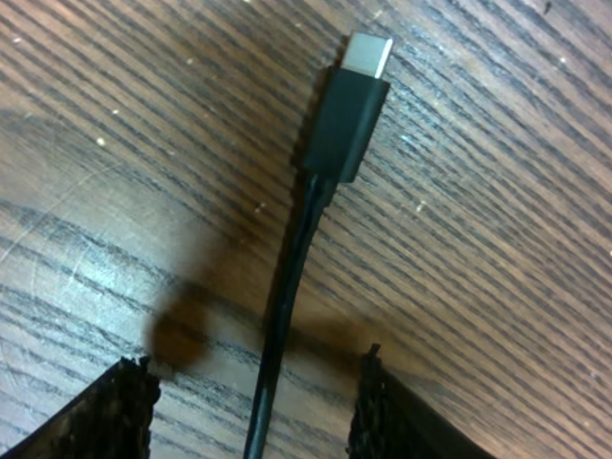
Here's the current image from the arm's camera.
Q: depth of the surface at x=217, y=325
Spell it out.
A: Ten centimetres.
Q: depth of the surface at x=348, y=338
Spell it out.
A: Ten centimetres.
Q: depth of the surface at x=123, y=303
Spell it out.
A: Ten centimetres.
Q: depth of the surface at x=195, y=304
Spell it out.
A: Ten centimetres.
